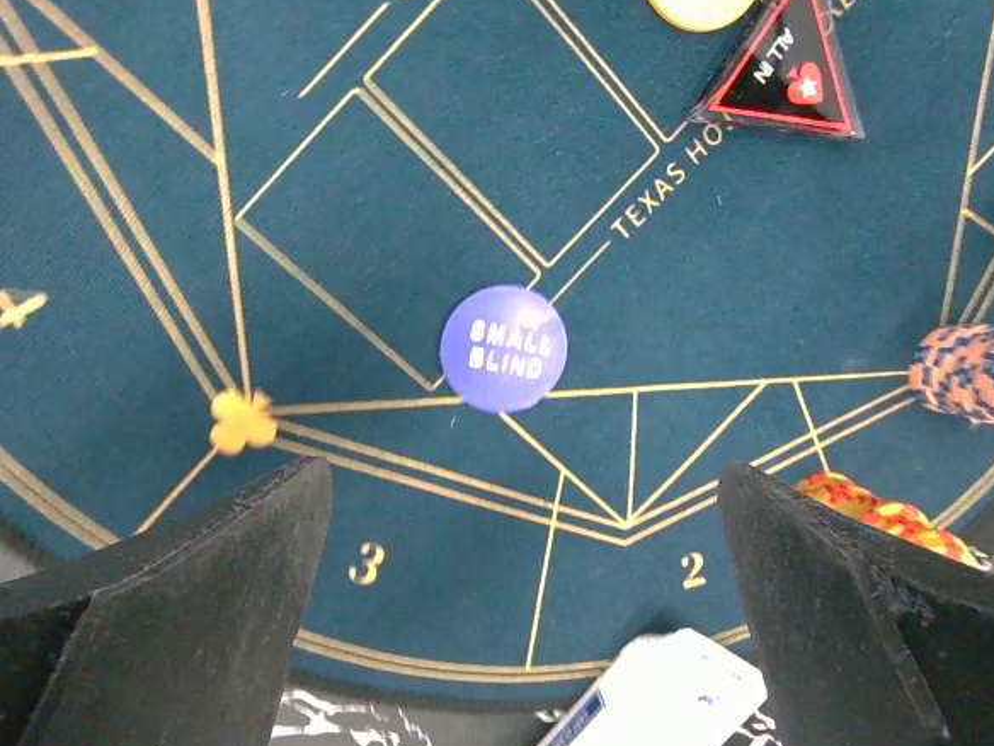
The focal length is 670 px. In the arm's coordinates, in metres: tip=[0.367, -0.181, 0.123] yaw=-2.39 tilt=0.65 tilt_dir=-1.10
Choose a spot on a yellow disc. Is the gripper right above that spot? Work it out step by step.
Yellow disc: at (698, 5)
Spot straight below the gripper: (467, 371)
Offset right in the image ≈ 0.082 m
Offset up in the image ≈ 0.129 m
Image right, in the arm's axes = (cos(yaw), sin(yaw)) = (cos(-2.39), sin(-2.39)) = (-0.731, -0.683)
Image up, in the arm's axes = (-sin(yaw), cos(yaw)) = (0.683, -0.731)
Move = offset right * image right + offset up * image up = 0.082 * (-0.731, -0.683) + 0.129 * (0.683, -0.731) = (0.028, -0.150) m
Target = tip + move = (0.367, -0.181) + (0.028, -0.150) = (0.395, -0.331) m
Distance to move = sqrt(0.028^2 + (-0.150)^2) = 0.153 m
Lined up (within 0.02 m)? 0.153 >= 0.02, so no
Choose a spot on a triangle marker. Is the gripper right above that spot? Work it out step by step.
Triangle marker: at (785, 82)
Spot straight below the gripper: (467, 371)
Offset right in the image ≈ 0.117 m
Offset up in the image ≈ 0.104 m
Image right, in the arm's axes = (cos(yaw), sin(yaw)) = (cos(-2.39), sin(-2.39)) = (-0.731, -0.683)
Image up, in the arm's axes = (-sin(yaw), cos(yaw)) = (0.683, -0.731)
Move = offset right * image right + offset up * image up = 0.117 * (-0.731, -0.683) + 0.104 * (0.683, -0.731) = (-0.014, -0.156) m
Target = tip + move = (0.367, -0.181) + (-0.014, -0.156) = (0.353, -0.337) m
Distance to move = sqrt((-0.014)^2 + (-0.156)^2) = 0.157 m
Lined up (within 0.02 m)? 0.157 >= 0.02, so no
